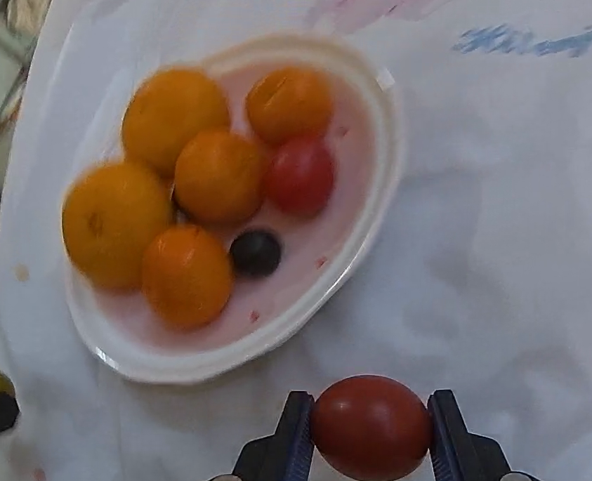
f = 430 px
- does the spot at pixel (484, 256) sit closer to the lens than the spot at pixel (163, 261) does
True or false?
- true
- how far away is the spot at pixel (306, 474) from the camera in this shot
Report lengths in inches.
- 3.8in
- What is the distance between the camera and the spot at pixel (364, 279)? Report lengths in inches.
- 6.7in
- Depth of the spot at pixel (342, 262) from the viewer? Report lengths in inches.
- 6.2in
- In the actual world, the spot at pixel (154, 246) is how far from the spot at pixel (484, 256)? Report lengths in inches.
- 5.4in
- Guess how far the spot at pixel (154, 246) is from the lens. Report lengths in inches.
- 7.3in
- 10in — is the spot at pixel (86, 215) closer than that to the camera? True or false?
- true
